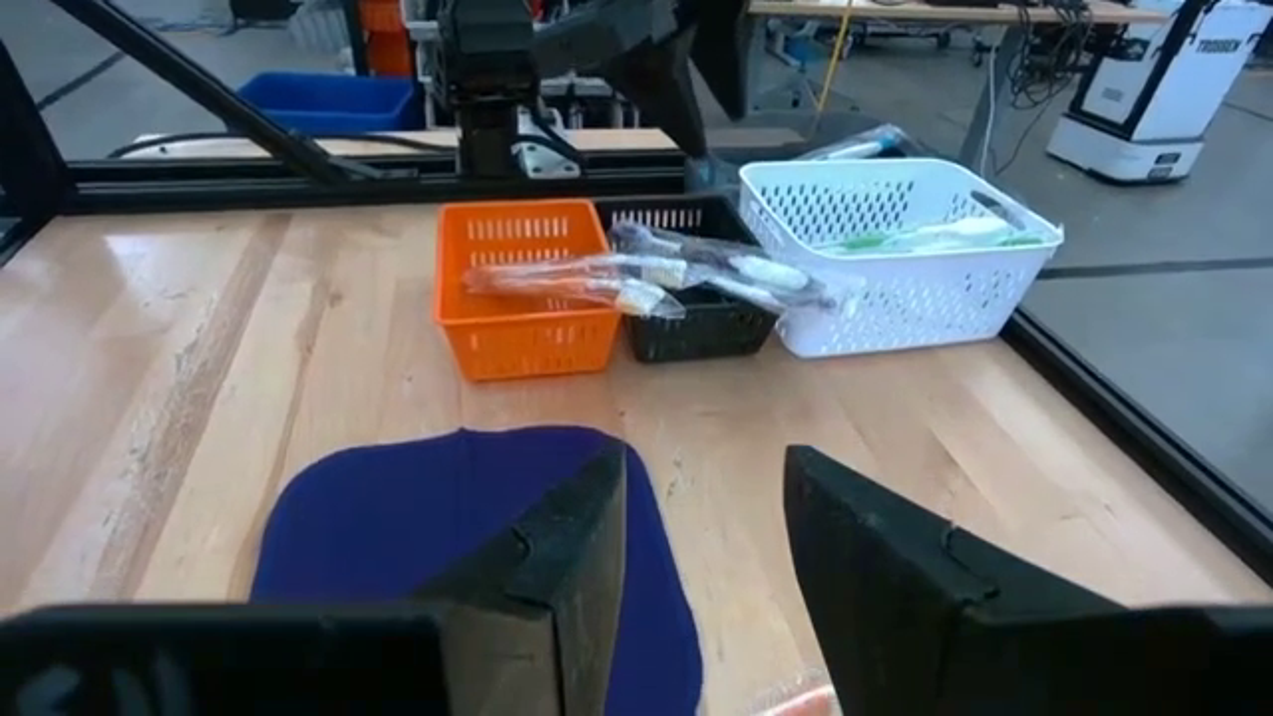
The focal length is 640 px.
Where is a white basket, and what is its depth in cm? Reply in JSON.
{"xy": [929, 299], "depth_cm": 42.5}
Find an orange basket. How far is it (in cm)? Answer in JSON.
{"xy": [520, 337], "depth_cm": 37.8}
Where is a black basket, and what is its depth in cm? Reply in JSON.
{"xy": [723, 329], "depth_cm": 41.0}
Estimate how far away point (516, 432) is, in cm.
36.9
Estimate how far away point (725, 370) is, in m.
0.427
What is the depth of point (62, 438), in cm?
34.4
